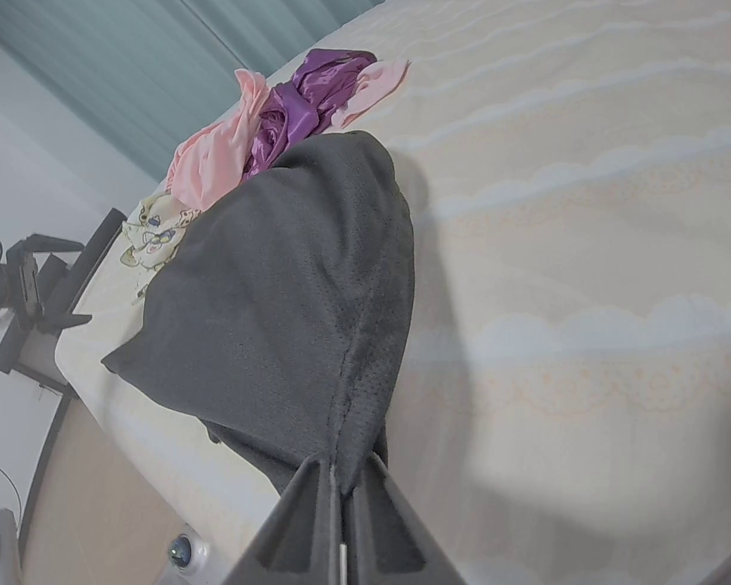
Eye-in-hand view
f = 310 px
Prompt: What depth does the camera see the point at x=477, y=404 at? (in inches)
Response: Estimated at 3.8 in.

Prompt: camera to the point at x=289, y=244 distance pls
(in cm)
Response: Close to 14.4 cm.

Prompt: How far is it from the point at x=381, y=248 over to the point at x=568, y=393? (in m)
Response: The distance is about 0.086 m.

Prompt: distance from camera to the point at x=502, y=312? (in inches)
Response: The point at x=502, y=312 sits about 4.3 in away.

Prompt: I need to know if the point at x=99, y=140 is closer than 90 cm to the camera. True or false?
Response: False.

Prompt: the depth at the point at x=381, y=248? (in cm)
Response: The point at x=381, y=248 sits about 12.7 cm away.

